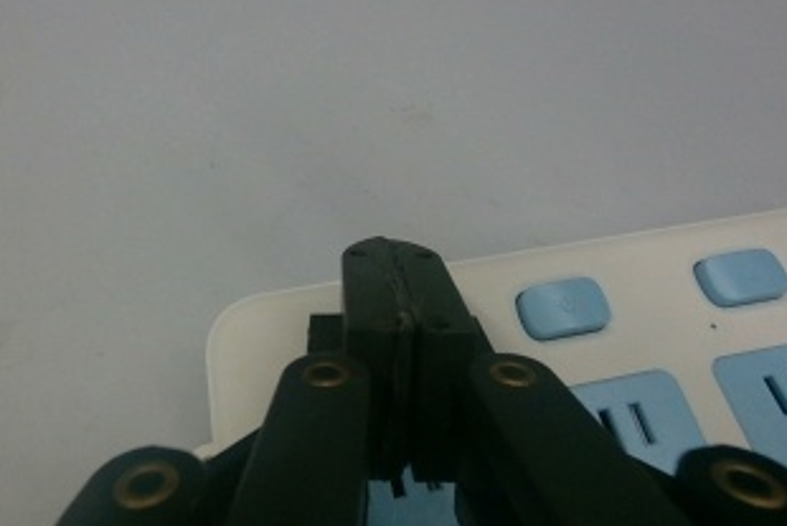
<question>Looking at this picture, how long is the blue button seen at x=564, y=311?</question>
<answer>close to 1.9 centimetres</answer>
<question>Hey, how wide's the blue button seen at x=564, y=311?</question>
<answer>Maybe 1.1 centimetres.</answer>
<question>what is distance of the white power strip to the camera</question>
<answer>Depth: 11.3 centimetres.</answer>
